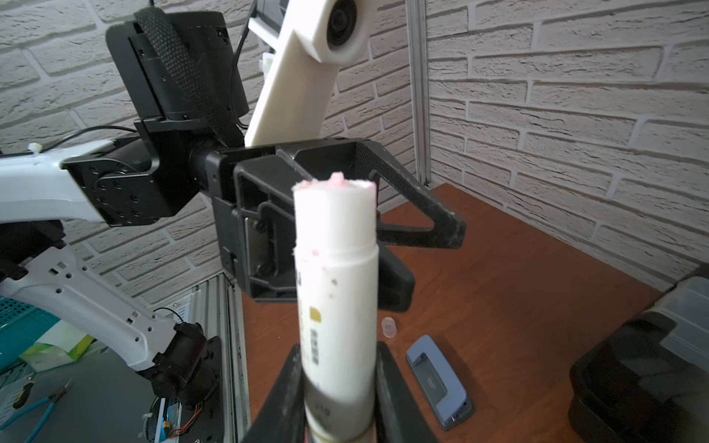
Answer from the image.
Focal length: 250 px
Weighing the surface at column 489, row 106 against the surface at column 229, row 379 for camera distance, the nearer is the surface at column 229, row 379.
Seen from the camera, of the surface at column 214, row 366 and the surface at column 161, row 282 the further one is the surface at column 161, row 282.
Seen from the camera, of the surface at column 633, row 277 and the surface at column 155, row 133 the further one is the surface at column 633, row 277.
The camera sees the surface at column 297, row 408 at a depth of 71 millimeters.
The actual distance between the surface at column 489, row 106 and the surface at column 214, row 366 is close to 825 millimeters.
